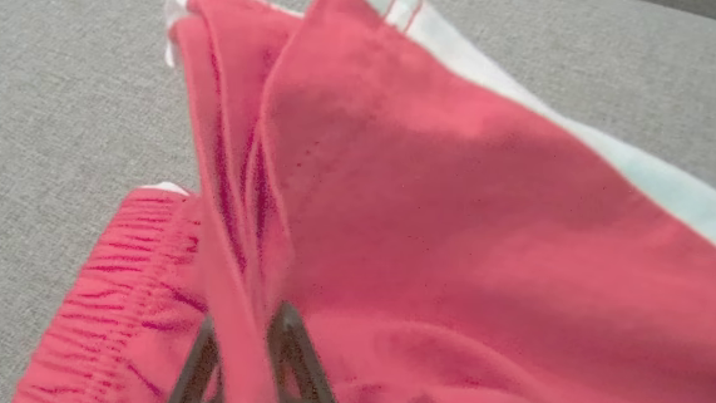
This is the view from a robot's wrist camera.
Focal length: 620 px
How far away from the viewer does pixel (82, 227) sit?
About 8.1 in.
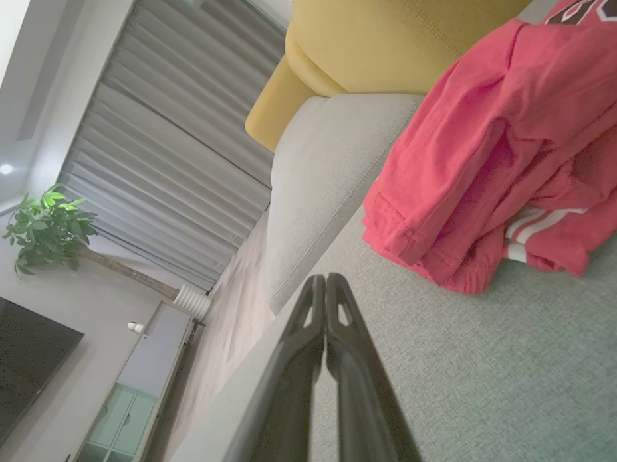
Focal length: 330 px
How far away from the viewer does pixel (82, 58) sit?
About 126.5 in.
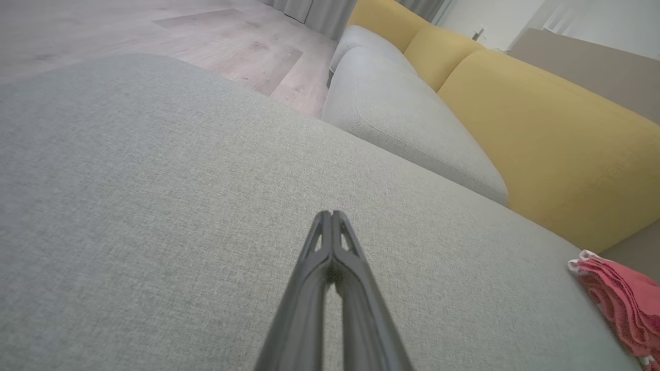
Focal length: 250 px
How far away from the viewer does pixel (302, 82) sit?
About 62.8 in.
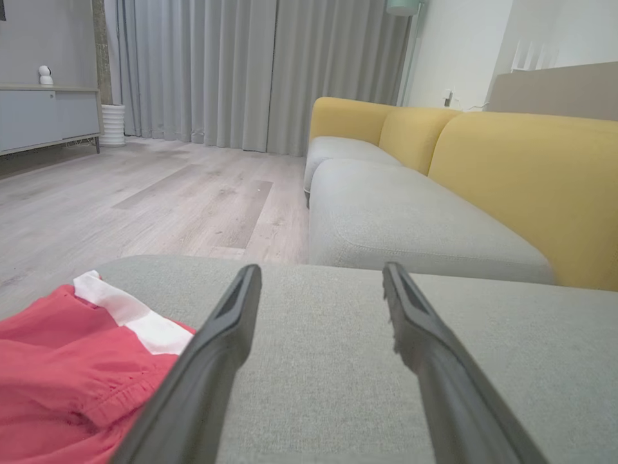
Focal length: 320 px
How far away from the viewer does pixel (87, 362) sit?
About 8.3 in.
